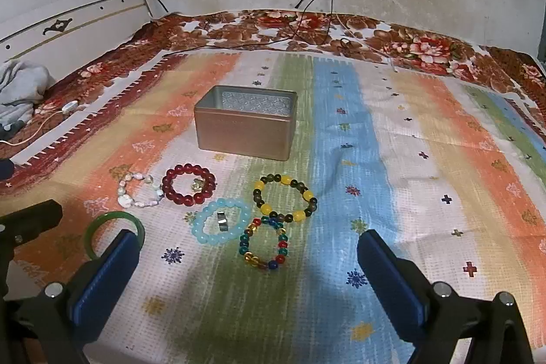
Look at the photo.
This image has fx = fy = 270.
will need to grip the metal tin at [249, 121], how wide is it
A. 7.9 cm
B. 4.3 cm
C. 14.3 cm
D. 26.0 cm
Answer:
C
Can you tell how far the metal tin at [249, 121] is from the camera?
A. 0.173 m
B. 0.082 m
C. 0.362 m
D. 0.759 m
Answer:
C
